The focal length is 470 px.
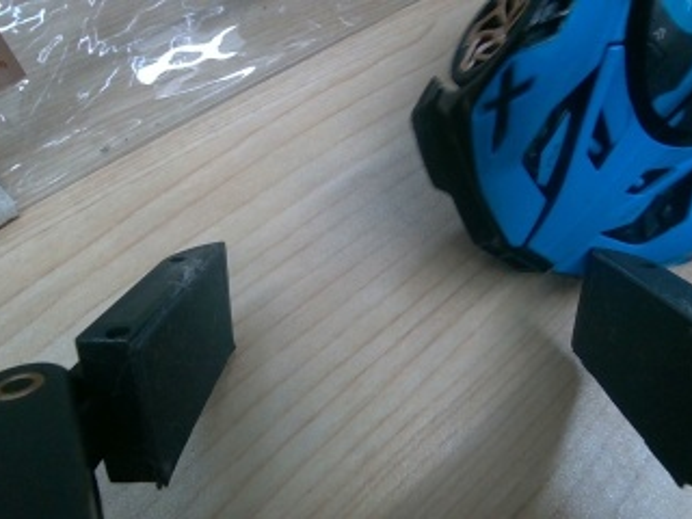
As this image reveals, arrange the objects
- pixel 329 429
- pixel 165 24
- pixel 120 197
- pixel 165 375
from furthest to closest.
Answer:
pixel 165 24 > pixel 120 197 > pixel 329 429 > pixel 165 375

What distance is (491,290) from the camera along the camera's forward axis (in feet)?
0.368

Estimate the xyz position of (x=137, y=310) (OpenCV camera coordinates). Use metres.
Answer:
(-0.030, 0.007, 0.068)

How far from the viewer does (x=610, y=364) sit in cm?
8.0

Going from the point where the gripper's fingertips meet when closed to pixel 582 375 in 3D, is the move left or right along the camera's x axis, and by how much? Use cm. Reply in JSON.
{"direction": "right", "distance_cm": 4.0}

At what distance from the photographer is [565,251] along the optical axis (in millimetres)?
88

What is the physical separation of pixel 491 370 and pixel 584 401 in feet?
0.068

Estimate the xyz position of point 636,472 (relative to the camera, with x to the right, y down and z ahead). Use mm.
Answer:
(60, 44, 94)

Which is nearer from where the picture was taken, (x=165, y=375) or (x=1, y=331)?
(x=165, y=375)

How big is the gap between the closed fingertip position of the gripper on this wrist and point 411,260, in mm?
8

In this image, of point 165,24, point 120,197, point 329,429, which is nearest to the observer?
point 329,429

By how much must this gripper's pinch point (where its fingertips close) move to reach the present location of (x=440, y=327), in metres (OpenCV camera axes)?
(0.008, 0.008, -0.006)

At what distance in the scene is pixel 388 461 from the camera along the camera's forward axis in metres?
0.094

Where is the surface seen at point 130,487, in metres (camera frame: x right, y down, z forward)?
(-0.038, 0.040, 0.083)

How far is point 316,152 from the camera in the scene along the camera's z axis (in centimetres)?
13.0

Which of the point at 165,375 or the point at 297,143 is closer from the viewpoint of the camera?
the point at 165,375

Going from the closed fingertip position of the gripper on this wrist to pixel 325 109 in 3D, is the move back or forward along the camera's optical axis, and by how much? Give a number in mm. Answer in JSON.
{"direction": "forward", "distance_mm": 24}

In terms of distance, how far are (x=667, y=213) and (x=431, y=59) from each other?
0.091 meters

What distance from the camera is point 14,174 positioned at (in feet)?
0.406

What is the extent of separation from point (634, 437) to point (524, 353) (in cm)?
2.8

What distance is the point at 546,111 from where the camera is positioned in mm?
83

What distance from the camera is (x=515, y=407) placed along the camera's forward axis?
0.099m

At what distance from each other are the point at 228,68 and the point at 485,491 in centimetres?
13.4

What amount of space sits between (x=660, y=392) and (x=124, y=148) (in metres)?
0.133

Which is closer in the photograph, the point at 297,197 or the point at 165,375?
the point at 165,375

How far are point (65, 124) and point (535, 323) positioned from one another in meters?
0.135

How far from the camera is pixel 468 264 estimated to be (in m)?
0.115
